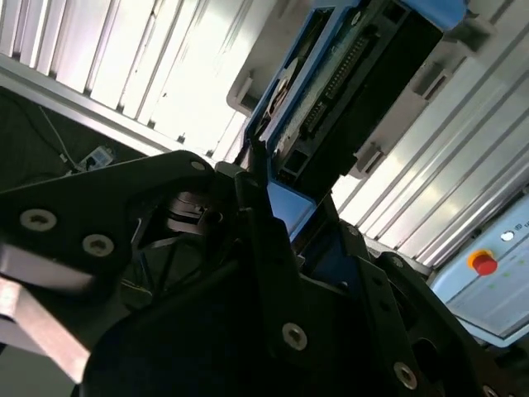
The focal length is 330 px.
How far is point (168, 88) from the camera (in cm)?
38.5
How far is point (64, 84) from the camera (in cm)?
37.8
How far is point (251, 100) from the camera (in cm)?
38.5
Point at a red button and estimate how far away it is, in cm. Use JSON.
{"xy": [483, 264], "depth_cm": 45.7}
